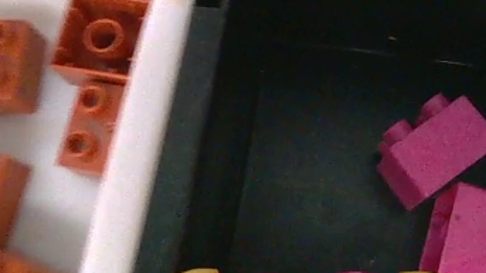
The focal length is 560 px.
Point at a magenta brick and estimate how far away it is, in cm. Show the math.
Pixel: (425, 156)
Edges: (386, 180), (477, 112)
Span in pixels = √((477 - 386)² + (180 - 112)²) = 114 px
Actual span ≈ 3.8 cm
Distance = focal length × actual span / span in pixels = 560 × 3.8 / 114 = 18.7 cm
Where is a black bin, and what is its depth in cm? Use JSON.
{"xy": [343, 13], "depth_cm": 19.1}
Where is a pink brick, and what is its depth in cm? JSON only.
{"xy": [485, 227], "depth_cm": 16.7}
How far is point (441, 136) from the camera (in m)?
0.177
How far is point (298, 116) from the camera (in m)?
0.211
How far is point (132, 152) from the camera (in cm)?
13.2
